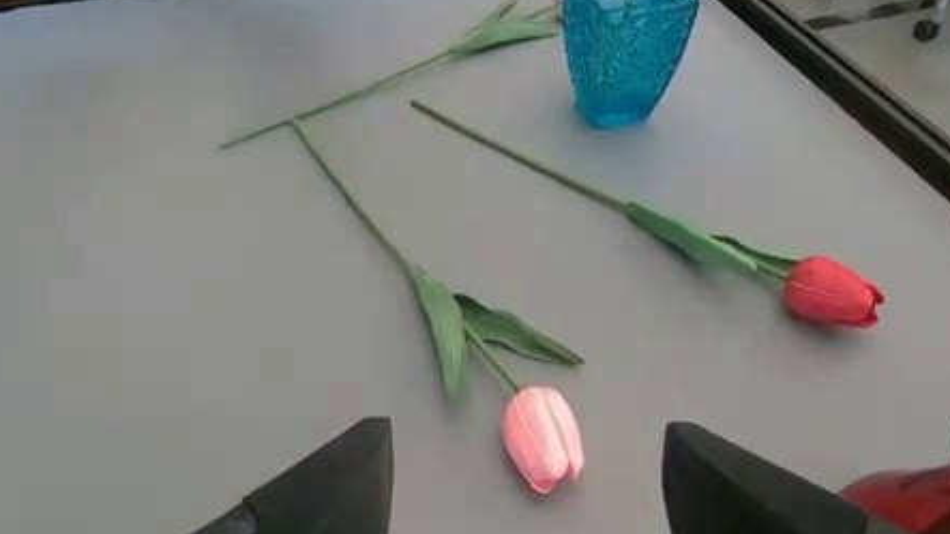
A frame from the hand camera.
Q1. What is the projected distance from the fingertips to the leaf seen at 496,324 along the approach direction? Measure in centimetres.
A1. 24.6 centimetres

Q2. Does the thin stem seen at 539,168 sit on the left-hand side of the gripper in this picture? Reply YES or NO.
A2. NO

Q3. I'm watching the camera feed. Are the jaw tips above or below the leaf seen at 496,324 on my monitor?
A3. Below

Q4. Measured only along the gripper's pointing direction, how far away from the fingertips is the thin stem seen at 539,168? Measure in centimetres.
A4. 36.5 centimetres

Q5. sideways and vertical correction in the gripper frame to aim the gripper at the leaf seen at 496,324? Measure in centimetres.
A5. Right 0.3 centimetres; down 7.2 centimetres

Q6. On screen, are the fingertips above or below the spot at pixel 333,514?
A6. Above

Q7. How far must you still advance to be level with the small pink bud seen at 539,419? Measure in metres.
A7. 0.176 metres

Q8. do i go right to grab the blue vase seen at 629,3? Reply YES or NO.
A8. YES

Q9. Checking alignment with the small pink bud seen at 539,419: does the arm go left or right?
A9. Right

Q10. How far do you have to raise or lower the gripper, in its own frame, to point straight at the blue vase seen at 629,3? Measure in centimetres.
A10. Up 9.1 centimetres

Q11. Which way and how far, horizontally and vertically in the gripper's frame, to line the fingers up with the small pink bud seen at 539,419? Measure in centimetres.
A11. Right 2.0 centimetres; down 9.0 centimetres

